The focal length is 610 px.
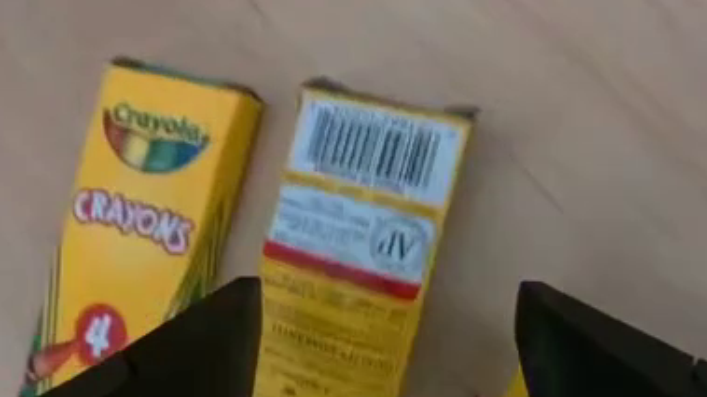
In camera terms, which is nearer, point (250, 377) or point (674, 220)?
point (250, 377)

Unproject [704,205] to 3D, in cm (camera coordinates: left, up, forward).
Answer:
(-6.7, -0.1, 11.8)

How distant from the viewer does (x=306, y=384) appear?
119 millimetres

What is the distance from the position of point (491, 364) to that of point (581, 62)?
0.07 metres

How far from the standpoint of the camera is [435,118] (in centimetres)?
11.9

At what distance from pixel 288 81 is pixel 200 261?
0.05 meters

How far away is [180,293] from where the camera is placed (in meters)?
0.13

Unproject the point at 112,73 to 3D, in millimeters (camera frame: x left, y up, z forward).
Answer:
(59, 31, 146)

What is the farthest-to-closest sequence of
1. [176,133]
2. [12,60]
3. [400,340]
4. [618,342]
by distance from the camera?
[12,60] > [176,133] > [400,340] > [618,342]

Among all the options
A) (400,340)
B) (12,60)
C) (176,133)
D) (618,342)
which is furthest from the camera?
(12,60)

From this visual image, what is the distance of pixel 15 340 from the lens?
0.521ft

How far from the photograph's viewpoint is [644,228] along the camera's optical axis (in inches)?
4.72

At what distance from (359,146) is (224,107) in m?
0.04

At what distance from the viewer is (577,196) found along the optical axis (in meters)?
0.12

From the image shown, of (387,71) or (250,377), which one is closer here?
(250,377)

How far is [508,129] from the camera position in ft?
0.42

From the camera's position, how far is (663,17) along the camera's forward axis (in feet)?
0.41

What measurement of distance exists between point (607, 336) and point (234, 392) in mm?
53

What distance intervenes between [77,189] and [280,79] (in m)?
0.06

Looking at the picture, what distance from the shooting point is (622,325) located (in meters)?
0.09

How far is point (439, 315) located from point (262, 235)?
0.147 ft

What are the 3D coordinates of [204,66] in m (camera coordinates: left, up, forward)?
(0.038, 0.034, 0.152)
